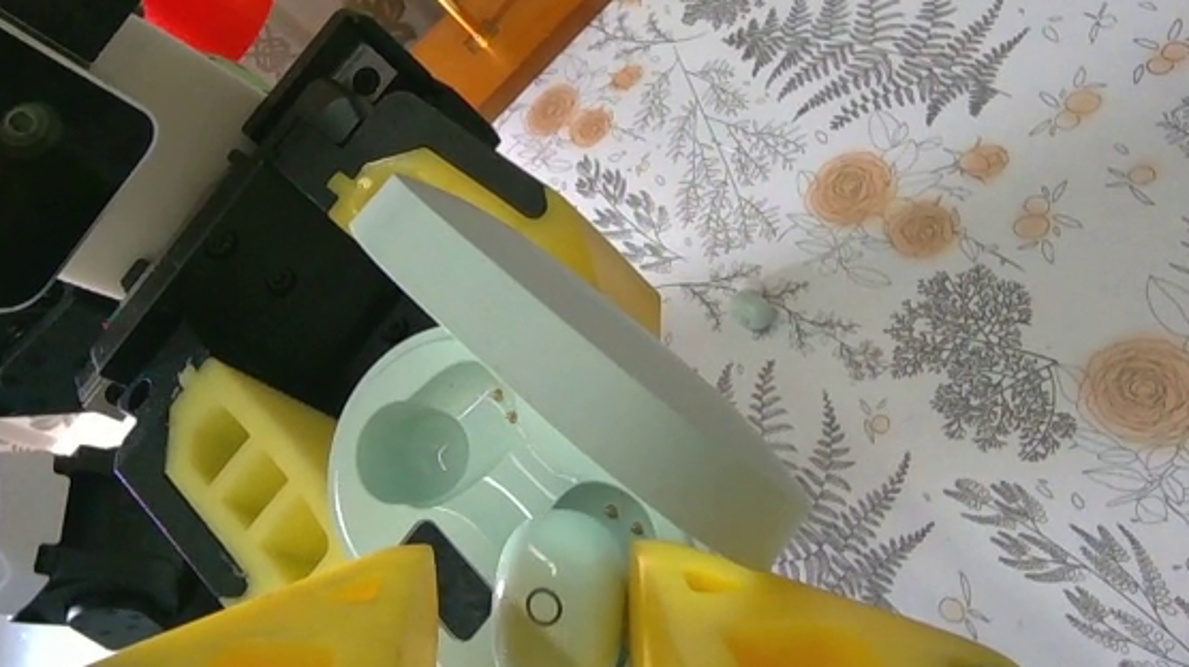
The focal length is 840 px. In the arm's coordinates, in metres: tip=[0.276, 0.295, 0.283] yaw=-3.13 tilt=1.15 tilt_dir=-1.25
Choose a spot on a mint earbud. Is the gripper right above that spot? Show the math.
Mint earbud: pixel (559, 591)
Spot straight below the gripper: (539, 585)
Offset right in the image ≈ 0.002 m
Offset up in the image ≈ 0.000 m
Image right, in the arm's axes = (cos(yaw), sin(yaw)) = (cos(-3.13), sin(-3.13)) = (-1.000, -0.012)
Image up, in the arm's axes = (-sin(yaw), cos(yaw)) = (0.012, -1.000)
Move = offset right × image right + offset up × image up = 0.002 × (-1.000, -0.012) + 0.000 × (0.012, -1.000) = (-0.002, 0.000) m
New position = tip + move = (0.276, 0.295) + (-0.002, 0.000) = (0.274, 0.295) m
Length of the move = √((-0.002)² + 0.000²) = 0.002 m
Lined up (within 0.02 m)? 0.002 < 0.02, so yes
